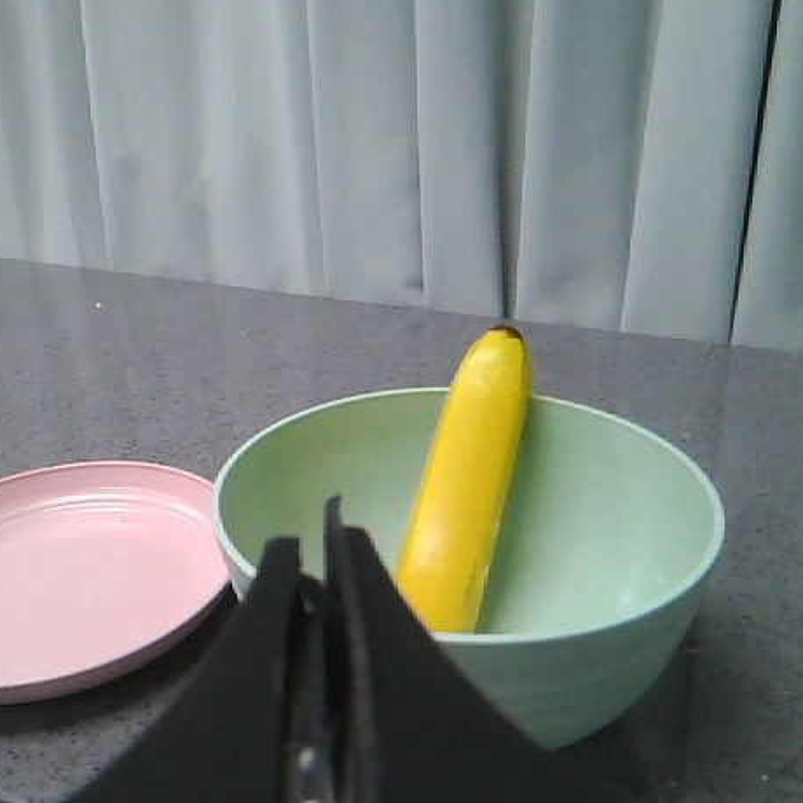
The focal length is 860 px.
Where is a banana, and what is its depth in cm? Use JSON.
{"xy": [470, 466], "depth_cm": 39.5}
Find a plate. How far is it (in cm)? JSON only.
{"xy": [42, 583], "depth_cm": 46.4}
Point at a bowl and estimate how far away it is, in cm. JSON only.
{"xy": [613, 522], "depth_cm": 39.6}
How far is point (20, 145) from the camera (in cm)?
112.9
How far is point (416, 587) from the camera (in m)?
0.374
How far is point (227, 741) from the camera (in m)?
0.069
